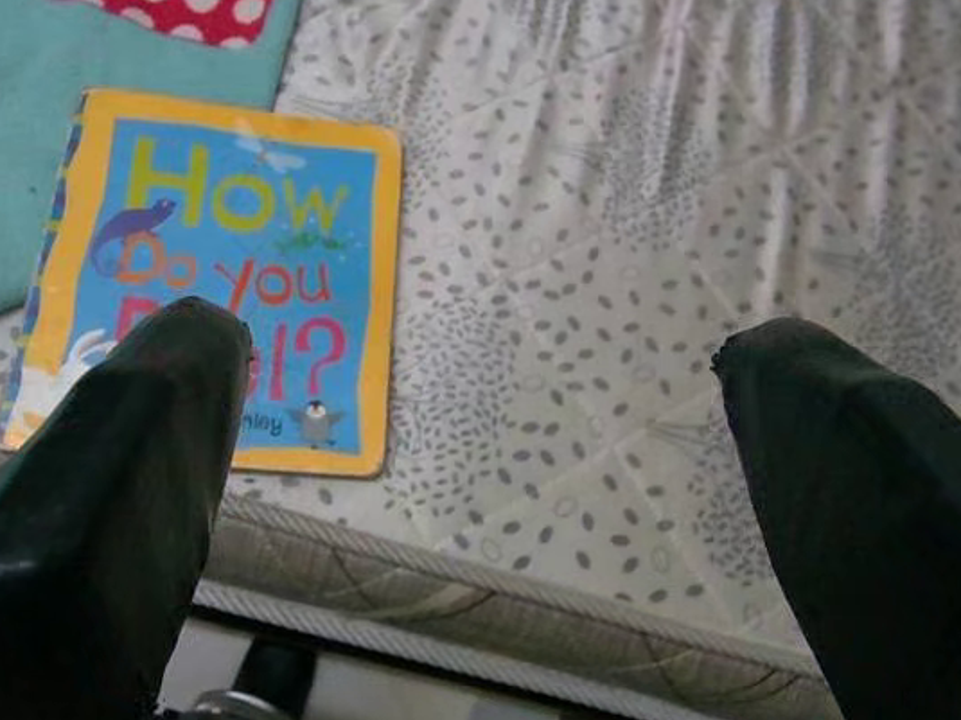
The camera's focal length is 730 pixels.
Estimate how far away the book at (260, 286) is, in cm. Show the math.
True size ≈ 17.3 cm
Opposite edges: (37, 267), (395, 299)
Apparent size = sqrt((395 - 37)^2 + (299 - 267)^2) = 359 px
Distance = focal length * true size / apparent size = 730 * 17.3 / 359 = 35.2 cm
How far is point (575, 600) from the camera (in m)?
0.338
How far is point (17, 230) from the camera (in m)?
0.356
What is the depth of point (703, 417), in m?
0.376
